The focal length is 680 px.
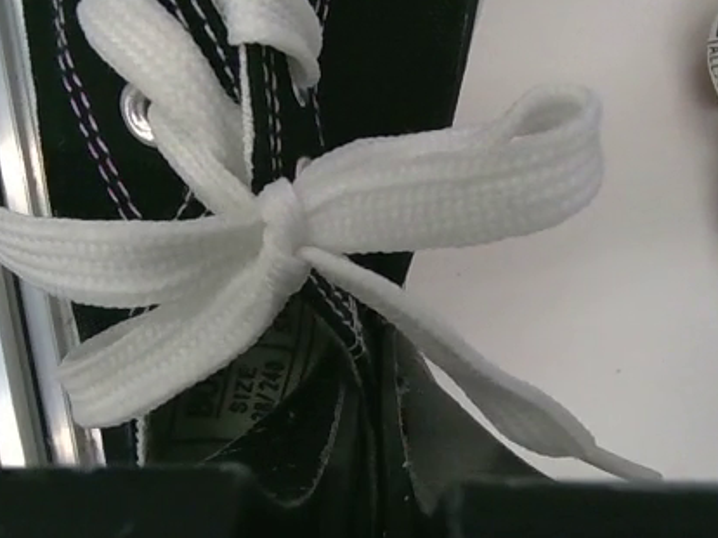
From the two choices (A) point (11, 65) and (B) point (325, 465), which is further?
(A) point (11, 65)

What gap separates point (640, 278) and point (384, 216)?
0.267 m

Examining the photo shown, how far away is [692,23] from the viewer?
30.9 centimetres

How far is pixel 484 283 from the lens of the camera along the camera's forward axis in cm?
30.3

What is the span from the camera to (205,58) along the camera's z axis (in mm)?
96

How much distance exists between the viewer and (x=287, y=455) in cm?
8.0

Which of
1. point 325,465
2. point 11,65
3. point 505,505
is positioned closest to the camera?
point 505,505

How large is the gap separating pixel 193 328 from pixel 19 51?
0.760 feet

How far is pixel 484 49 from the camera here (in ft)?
0.970

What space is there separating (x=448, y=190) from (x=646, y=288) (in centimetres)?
26.9

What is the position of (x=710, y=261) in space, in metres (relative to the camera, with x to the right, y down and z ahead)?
(0.169, -0.004, 0.319)

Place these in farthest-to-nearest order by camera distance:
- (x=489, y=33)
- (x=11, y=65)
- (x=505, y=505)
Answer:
(x=489, y=33) > (x=11, y=65) > (x=505, y=505)

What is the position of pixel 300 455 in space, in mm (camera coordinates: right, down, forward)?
(-7, 22, 80)

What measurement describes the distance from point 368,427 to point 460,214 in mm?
34

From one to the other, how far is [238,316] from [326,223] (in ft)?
0.056

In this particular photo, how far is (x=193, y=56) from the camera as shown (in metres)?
0.094

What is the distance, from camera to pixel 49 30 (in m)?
0.103

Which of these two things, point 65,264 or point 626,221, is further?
point 626,221

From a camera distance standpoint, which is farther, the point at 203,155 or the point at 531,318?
the point at 531,318

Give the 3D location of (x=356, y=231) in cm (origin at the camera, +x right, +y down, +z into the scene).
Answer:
(0.0, -0.5, 8.3)

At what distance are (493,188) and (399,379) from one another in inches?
1.67

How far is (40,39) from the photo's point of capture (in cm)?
10.4

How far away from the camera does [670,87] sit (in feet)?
1.016
